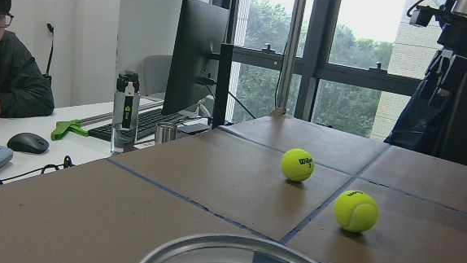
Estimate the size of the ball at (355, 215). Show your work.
True span ≈ 6.5 cm
Edge pixels: (355, 190), (355, 231)
Span in pixels = 231 - 190 = 41 px
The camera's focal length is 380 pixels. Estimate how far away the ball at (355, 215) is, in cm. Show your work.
Distance from the camera = focal length × true span / span in pixels = 380 × 6.5 / 41 = 60.2 cm
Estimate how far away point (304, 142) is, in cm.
108.8
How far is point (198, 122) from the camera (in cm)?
147.7
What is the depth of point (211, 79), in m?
1.292
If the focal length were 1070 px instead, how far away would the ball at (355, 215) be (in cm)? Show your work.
Distance from the camera = focal length × true span / span in pixels = 1070 × 6.5 / 41 = 169.6 cm
